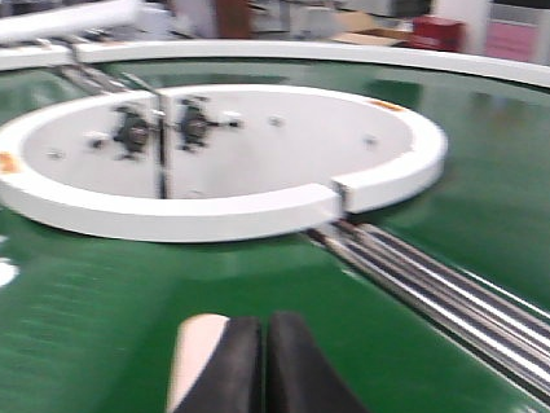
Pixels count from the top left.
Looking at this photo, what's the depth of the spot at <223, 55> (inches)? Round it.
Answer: About 68 in.
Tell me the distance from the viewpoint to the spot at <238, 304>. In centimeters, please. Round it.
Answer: The depth is 57 cm.
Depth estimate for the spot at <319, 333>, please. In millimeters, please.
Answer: 536 mm from the camera.
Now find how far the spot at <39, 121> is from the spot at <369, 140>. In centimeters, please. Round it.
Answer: It comes to 54 cm.
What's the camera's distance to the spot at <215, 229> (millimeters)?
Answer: The camera is 667 mm from the spot at <215, 229>.
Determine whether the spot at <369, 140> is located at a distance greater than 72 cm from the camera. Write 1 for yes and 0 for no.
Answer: 1
